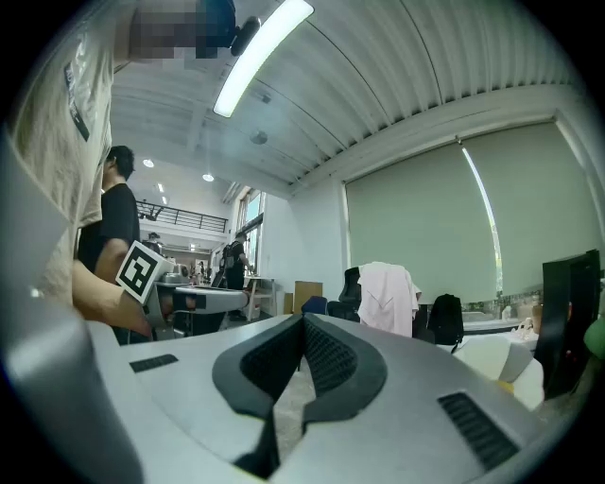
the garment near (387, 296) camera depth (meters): 0.50
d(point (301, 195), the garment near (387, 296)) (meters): 2.55
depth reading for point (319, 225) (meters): 2.28
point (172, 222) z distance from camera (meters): 5.25
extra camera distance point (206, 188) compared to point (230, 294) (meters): 5.69
